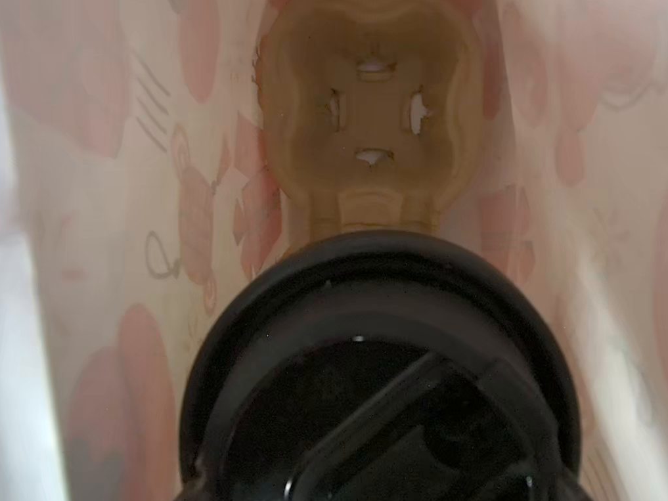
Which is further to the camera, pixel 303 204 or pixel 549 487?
pixel 303 204

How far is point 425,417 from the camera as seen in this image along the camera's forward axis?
8.3cm

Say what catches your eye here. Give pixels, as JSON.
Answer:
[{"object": "paper bag", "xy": [94, 194]}]

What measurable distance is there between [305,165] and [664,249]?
16.6 centimetres

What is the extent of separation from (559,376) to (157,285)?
97mm

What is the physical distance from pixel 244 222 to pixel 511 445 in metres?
0.156

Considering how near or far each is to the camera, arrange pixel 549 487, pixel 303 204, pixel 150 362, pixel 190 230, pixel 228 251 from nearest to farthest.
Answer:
1. pixel 549 487
2. pixel 150 362
3. pixel 190 230
4. pixel 228 251
5. pixel 303 204

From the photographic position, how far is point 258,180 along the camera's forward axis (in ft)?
0.740

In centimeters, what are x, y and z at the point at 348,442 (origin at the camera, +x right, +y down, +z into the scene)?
(0.3, 3.3, 8.4)

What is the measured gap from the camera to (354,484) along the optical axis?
0.087 metres

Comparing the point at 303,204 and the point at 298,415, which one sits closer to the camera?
the point at 298,415

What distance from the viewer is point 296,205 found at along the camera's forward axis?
0.239 m

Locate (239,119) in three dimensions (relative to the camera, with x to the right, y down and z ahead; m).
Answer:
(-0.041, -0.055, 0.201)

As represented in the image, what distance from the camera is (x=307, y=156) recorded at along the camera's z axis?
0.230 metres

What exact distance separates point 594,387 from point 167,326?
0.131 meters

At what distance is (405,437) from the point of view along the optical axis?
0.084 metres

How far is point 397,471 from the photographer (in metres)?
0.086

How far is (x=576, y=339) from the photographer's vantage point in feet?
0.482
